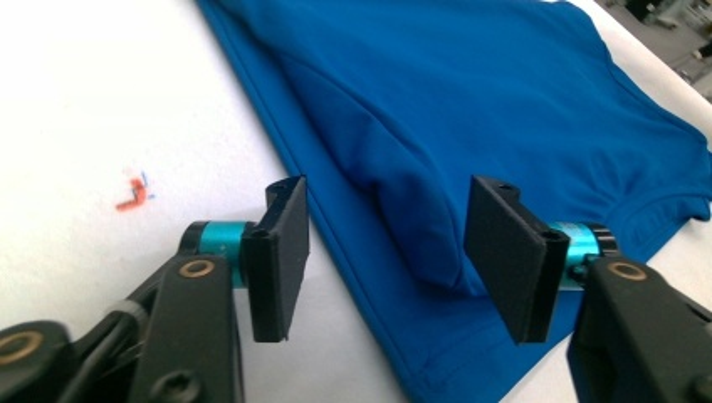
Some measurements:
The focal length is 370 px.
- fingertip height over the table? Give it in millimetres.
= 23
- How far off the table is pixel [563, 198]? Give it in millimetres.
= 0
